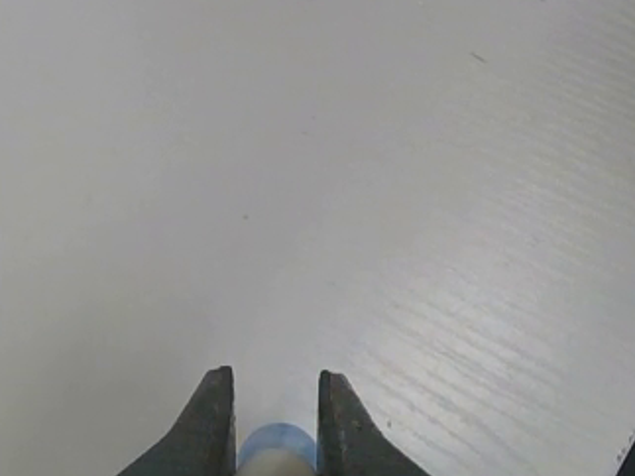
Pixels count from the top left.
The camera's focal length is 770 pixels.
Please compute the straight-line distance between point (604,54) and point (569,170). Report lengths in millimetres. Roughly 39 millimeters.
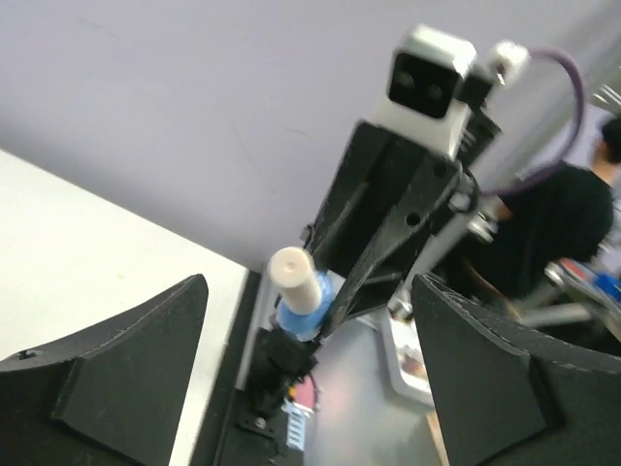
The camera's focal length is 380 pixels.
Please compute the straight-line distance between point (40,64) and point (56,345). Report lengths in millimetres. Roughly 815 millimeters.
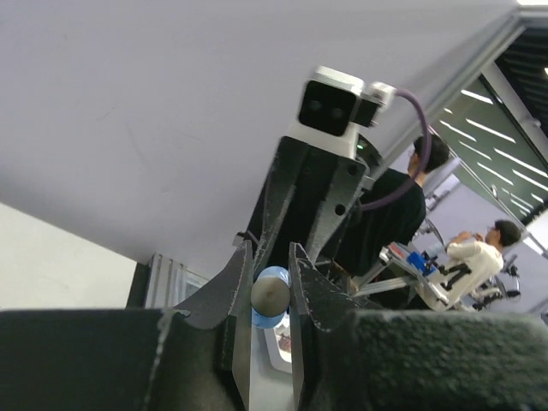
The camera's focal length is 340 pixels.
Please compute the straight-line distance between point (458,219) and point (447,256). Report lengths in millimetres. Roughly 512 millimeters.
